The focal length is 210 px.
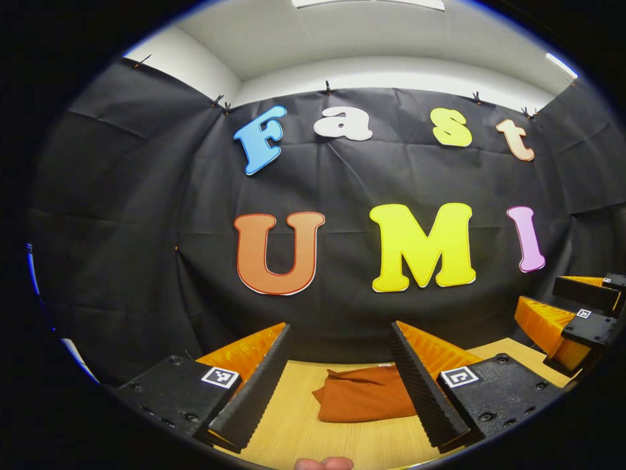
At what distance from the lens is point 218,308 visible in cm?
69.3

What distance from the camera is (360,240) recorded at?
625 millimetres

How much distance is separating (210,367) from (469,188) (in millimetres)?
823

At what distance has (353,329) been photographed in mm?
594

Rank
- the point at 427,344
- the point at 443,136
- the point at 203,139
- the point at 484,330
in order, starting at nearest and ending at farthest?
1. the point at 427,344
2. the point at 484,330
3. the point at 443,136
4. the point at 203,139

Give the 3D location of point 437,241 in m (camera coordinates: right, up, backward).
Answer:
(0.386, -0.020, -0.569)

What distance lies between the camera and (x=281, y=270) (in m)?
0.665

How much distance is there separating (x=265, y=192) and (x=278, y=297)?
40.9 centimetres

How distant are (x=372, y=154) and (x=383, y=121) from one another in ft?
0.644

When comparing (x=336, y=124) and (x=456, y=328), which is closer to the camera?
(x=456, y=328)

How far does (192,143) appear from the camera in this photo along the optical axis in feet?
2.413

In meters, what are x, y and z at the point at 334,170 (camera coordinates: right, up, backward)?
(0.069, 0.251, -0.677)

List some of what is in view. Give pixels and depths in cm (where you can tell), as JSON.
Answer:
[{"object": "black cloth wall", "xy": [353, 183], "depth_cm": 65.9}, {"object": "rust-orange garment", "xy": [363, 396], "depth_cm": 41.8}, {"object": "wooden table", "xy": [295, 424]}]

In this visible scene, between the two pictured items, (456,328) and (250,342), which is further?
(456,328)

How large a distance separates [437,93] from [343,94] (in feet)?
1.480

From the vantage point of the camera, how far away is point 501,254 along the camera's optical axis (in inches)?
19.64

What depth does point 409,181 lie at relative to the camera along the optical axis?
2.050 feet

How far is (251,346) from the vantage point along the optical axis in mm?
106
